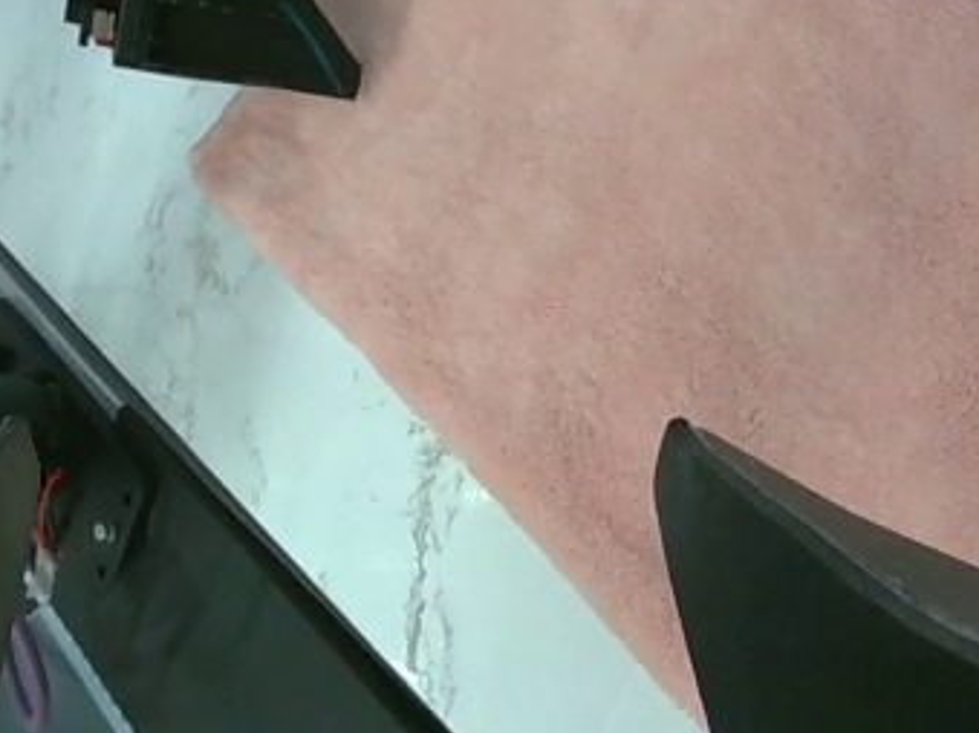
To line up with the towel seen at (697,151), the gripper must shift right.
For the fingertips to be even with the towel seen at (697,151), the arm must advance 14.3 centimetres.
